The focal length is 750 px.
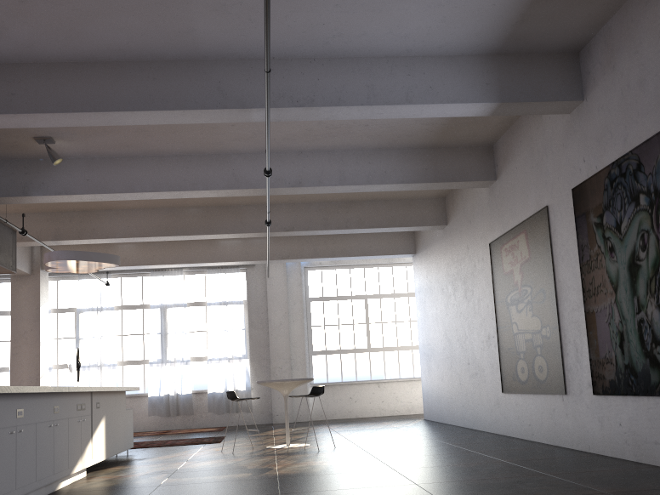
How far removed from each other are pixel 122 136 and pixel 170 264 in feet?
21.5

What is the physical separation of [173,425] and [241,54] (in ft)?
40.5

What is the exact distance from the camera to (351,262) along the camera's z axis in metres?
18.8

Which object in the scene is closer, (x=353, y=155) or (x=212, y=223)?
(x=353, y=155)

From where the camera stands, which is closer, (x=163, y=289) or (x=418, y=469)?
(x=418, y=469)

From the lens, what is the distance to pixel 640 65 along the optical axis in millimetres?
6369

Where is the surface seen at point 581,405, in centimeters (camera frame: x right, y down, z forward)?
(262, 164, 777)

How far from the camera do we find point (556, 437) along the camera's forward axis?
846 cm

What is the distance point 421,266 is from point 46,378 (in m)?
7.96

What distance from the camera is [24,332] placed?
1494 cm

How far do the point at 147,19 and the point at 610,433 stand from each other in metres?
5.65

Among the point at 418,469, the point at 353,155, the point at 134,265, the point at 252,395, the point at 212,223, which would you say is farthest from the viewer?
the point at 252,395

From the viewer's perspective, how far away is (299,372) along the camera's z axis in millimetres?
18035

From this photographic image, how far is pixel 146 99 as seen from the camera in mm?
7138

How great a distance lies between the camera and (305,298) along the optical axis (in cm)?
1865

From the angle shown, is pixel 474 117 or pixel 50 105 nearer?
pixel 50 105

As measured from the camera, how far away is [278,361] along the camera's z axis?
706 inches

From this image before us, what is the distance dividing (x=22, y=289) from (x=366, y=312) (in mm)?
7978

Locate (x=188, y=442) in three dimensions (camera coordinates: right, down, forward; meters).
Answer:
(-2.38, 3.28, 12.57)

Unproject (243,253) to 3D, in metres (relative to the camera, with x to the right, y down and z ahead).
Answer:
(-1.80, 0.14, 15.69)

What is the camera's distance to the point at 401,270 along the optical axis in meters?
19.0

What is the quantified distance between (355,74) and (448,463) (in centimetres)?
391

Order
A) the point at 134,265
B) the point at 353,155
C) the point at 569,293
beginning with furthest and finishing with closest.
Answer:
the point at 134,265 > the point at 353,155 > the point at 569,293
